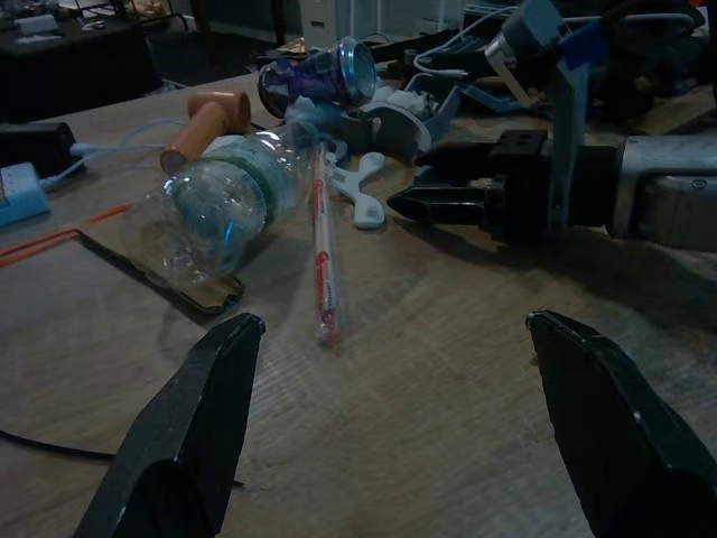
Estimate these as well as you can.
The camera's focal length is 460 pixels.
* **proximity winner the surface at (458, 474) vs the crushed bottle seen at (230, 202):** surface at (458, 474)
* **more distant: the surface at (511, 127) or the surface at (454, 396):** surface at (511, 127)
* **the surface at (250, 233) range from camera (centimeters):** 27
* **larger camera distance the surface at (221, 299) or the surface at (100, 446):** surface at (221, 299)
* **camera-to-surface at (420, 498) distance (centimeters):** 18
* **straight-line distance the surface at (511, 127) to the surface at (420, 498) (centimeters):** 37
